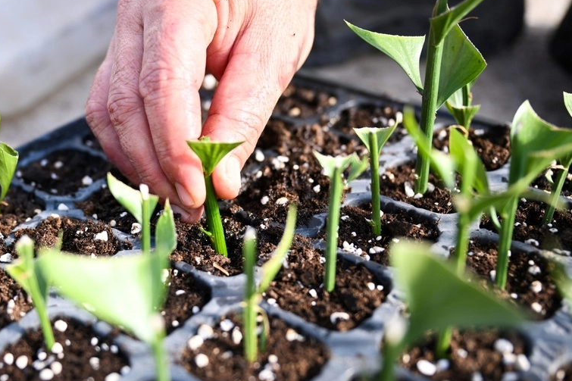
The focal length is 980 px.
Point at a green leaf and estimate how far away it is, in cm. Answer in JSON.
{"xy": [444, 295], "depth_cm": 29.0}
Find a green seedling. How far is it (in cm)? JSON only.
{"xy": [126, 300], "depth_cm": 30.1}
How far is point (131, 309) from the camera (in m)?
0.302
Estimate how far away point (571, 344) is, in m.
0.349
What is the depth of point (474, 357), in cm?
35.0
